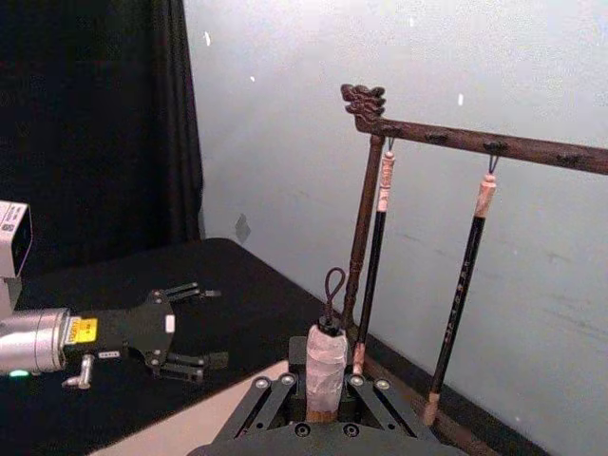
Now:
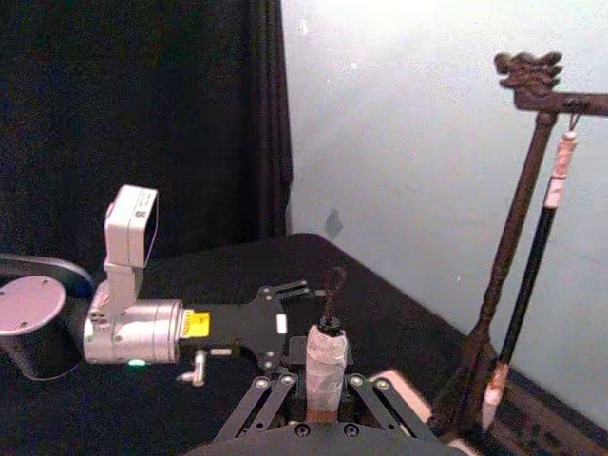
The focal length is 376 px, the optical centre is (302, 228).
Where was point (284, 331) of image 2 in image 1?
[173, 330]
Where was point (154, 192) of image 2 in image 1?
[24, 206]
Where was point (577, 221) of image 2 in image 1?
[429, 221]
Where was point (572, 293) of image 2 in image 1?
[429, 280]
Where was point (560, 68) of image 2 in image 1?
[384, 100]
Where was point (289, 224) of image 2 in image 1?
[202, 229]
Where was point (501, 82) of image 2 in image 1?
[346, 107]
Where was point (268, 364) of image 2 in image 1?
[154, 362]
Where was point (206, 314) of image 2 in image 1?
[94, 320]
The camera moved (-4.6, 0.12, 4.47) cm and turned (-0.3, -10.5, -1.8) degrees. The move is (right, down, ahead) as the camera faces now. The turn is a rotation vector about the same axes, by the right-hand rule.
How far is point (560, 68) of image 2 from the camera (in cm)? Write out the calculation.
In image 1: (384, 100)
Lens distortion: small
With the camera's turn undone = (384, 100) rotated by (0.3, 10.5, 1.8) degrees = (465, 94)
Disparity in x = 465 − 560 = -95 px
Pixels from centre = 465 − 302 = 163 px
Depth = (focal length × move right − pixels from centre × move ahead) / disparity = (376 × (-4.6) − 163 × 4.47) / (-95) = (-1729.6 − 728.61) / (-95) = -2458.21 / (-95) = 25.9 cm
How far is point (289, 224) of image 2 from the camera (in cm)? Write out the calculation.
In image 1: (202, 229)
Lens distortion: small
With the camera's turn undone = (202, 229) rotated by (0.3, 10.5, 1.8) degrees = (273, 225)
Disparity in x = 273 − 289 = -16 px
Pixels from centre = 273 − 302 = -29 px
Depth = (focal length × move right − pixels from centre × move ahead) / disparity = (376 × (-4.6) − (-29) × 4.47) / (-16) = (-1729.6 − (-129.63)) / (-16) = -1599.97 / (-16) = 100.0 cm
